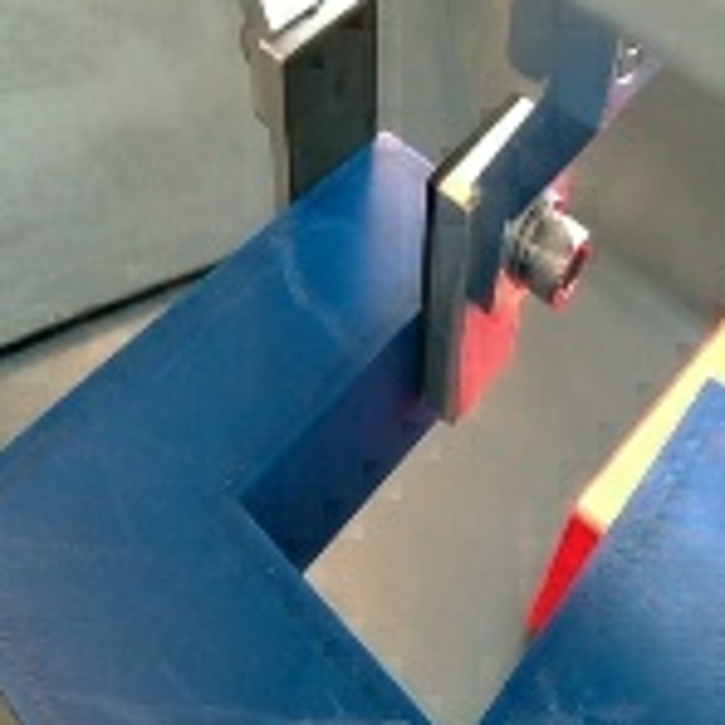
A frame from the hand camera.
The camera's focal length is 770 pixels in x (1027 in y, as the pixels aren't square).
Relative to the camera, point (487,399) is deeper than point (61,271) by 0.056 meters.
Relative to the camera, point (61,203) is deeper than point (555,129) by 0.234 meters.
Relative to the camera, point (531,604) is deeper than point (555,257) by 0.193 meters.
